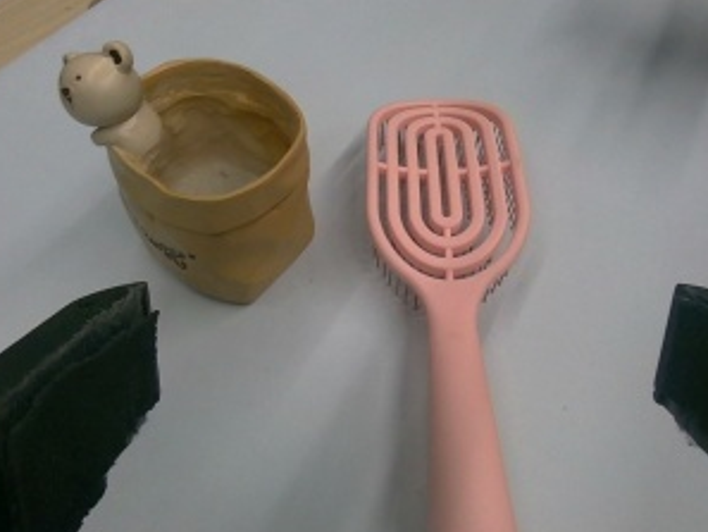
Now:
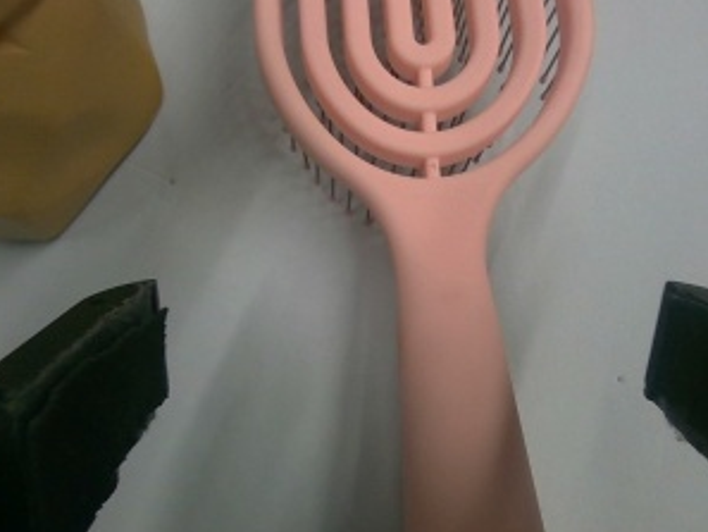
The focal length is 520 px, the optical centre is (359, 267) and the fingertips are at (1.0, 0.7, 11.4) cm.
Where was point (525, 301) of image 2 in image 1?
[505, 360]
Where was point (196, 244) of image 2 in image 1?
[319, 315]
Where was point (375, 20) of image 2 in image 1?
[423, 206]
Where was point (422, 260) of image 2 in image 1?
[441, 319]
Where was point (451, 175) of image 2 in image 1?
[459, 279]
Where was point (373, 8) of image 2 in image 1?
[422, 201]
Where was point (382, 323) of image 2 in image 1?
[420, 364]
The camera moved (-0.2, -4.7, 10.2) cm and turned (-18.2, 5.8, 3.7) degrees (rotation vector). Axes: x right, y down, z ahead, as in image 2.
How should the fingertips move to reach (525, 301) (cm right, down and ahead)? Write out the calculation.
Same point in image 1: (505, 360)
Lens distortion: small
Without the rotation = (505, 360) rotated by (18.2, -5.8, -3.7) degrees = (449, 185)
Disparity in y = 185 - 301 = -116 px
Pixels from centre = 185 - 267 = -82 px
Depth = (focal length · move down - pixels from centre · move ahead) / disparity = (520 · (-4.7) - (-82) · 10.2) / (-116) = (-2444 - (-836.4)) / (-116) = -1607.6 / (-116) = 13.9 cm
Right of the camera = (x - centre x) · depth / focal length = (525 - 359) · 13.9 / 520 = 4.4 cm
Down from the camera = (y - centre y) · depth / focal length = (301 - 267) · 13.9 / 520 = 0.9 cm
From the fingertips = (right, down, depth) - fingertips = (4.4, 0.9, 13.9) - (1.0, 0.7, 11.4) = (3.4, 0.2, 2.5) cm
Between the fingers? no
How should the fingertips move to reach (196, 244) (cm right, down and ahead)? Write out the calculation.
Same point in image 1: (319, 315)
Lens distortion: small
Without the rotation = (319, 315) rotated by (18.2, -5.8, -3.7) degrees = (261, 152)
Disparity in y = 152 - 244 = -92 px
Pixels from centre = 152 - 267 = -115 px
Depth = (focal length · move down - pixels from centre · move ahead) / disparity = (520 · (-4.7) - (-115) · 10.2) / (-92) = (-2444 - (-1173)) / (-92) = -1271 / (-92) = 13.8 cm
Right of the camera = (x - centre x) · depth / focal length = (196 - 359) · 13.8 / 520 = -4.3 cm
Down from the camera = (y - centre y) · depth / focal length = (244 - 267) · 13.8 / 520 = -0.6 cm
From the fingertips = (right, down, depth) - fingertips = (-4.3, -0.6, 13.8) - (1.0, 0.7, 11.4) = (-5.3, -1.3, 2.4) cm
Between the fingers? no
